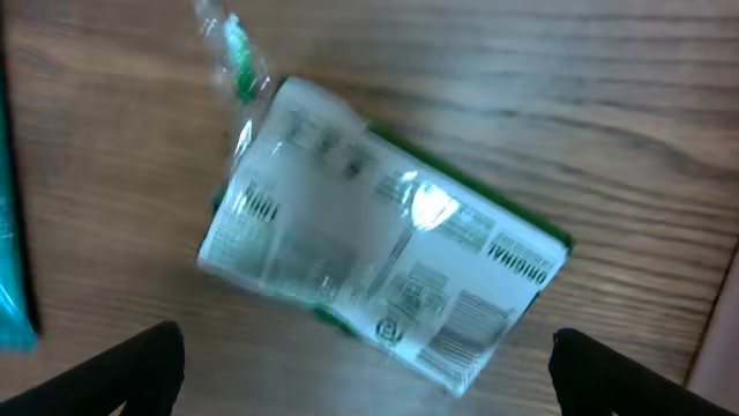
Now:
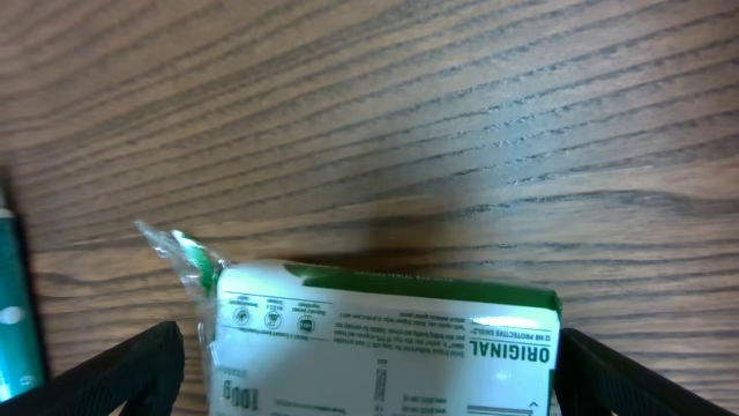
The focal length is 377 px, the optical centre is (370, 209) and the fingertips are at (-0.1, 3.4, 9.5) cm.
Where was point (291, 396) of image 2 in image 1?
[312, 223]
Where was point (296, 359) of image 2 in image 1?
[330, 194]
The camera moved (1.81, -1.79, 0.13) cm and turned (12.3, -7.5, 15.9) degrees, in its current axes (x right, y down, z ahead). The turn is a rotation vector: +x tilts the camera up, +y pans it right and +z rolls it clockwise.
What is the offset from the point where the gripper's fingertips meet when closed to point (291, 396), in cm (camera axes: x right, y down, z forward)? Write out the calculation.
In image 1: (312, 223)
Lens distortion: small
With the camera's turn undone = (312, 223) rotated by (-12.3, 7.5, -15.9) degrees = (378, 314)
Parallax in x = 378 − 291 = 87 px
Pixels from centre = 378 − 370 = 8 px
Depth = (focal length × move right − pixels from centre × move ahead) / parallax = (377 × 1.81 − 8 × 0.13) / 87 = (682.37 − 1.04) / 87 = 681.33 / 87 = 7.8 cm
Right of the camera = (x − centre x) × depth / focal length = (291 − 370) × 7.8 / 377 = -1.6 cm
Down from the camera = (y − centre y) × depth / focal length = (396 − 209) × 7.8 / 377 = 3.9 cm
From the fingertips = (right, down, depth) − fingertips = (-1.6, 3.9, 7.8) − (-0.1, 3.4, 9.5) = (-1.5, 0.5, -1.7) cm
Between the fingers? yes
